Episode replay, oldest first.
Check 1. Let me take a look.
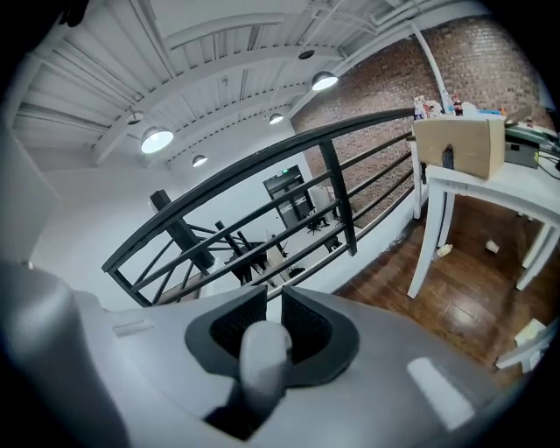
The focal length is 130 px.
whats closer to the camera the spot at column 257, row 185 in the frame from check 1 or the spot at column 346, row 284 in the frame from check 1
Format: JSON {"result": "spot at column 346, row 284 in the frame from check 1"}
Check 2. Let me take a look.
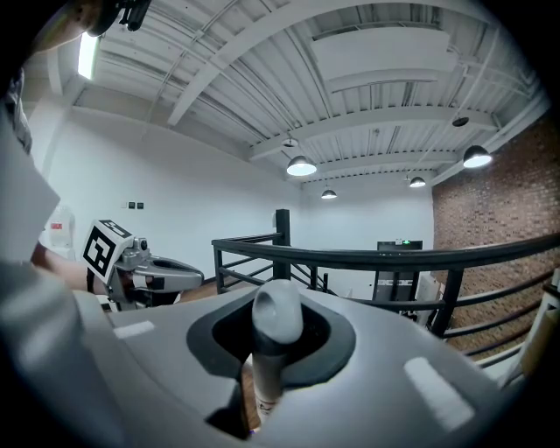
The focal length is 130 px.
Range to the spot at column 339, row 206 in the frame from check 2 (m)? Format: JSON {"result_m": 5.32}
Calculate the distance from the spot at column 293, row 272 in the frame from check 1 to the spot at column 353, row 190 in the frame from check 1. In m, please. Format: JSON {"result_m": 3.83}
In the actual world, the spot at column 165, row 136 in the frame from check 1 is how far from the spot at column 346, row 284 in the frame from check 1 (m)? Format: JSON {"result_m": 2.71}
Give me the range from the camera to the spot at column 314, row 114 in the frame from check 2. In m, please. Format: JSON {"result_m": 1.95}
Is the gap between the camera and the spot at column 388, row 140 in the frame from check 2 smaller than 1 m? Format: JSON {"result": false}
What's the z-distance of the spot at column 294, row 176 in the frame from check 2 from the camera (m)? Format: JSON {"result_m": 4.62}
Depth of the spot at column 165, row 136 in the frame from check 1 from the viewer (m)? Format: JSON {"result_m": 1.34}
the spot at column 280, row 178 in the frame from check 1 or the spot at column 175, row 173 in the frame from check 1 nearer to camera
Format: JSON {"result": "spot at column 175, row 173 in the frame from check 1"}
